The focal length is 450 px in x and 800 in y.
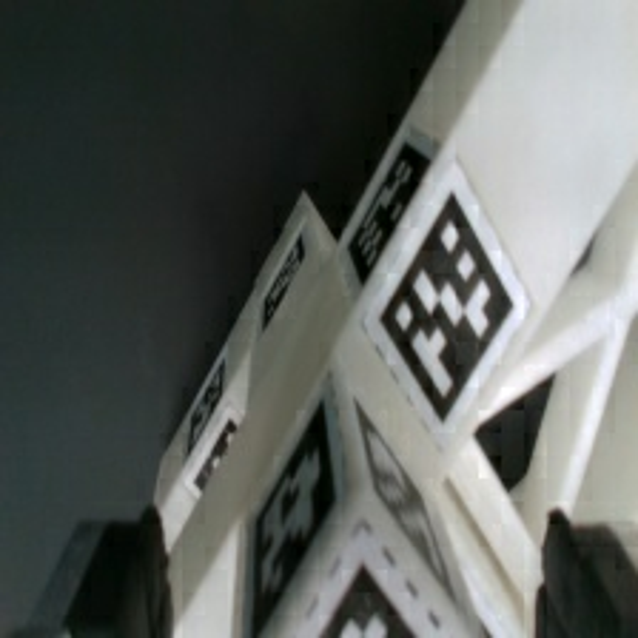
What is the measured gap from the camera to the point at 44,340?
0.18 meters

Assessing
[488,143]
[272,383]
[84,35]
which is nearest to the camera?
[488,143]

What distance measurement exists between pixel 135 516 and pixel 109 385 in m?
0.04

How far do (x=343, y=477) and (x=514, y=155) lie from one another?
5.3 cm

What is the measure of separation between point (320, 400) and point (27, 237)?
14.7 cm

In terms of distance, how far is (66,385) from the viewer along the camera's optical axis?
0.620 ft

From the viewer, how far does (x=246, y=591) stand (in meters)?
0.08

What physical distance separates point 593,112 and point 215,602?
0.10m

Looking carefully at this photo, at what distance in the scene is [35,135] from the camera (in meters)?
0.17

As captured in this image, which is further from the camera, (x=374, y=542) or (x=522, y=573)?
(x=522, y=573)

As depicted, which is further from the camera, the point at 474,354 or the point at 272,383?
the point at 272,383

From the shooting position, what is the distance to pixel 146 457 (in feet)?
0.65

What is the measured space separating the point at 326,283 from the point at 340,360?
2.5 centimetres

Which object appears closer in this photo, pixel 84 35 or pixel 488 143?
pixel 488 143

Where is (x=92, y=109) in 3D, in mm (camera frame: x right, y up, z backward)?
(-88, 44, -171)

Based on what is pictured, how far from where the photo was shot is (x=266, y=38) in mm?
173

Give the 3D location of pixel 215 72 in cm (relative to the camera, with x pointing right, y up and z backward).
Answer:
(-4.2, 5.2, -17.4)

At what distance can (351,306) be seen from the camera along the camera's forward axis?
0.318 ft

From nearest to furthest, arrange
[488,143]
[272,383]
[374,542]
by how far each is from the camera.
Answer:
[374,542]
[488,143]
[272,383]

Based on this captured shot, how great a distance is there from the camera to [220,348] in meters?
0.19

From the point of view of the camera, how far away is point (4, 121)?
0.554 feet

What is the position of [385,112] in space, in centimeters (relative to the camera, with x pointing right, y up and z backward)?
(2.5, 4.6, -18.2)

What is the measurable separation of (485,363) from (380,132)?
0.10 metres
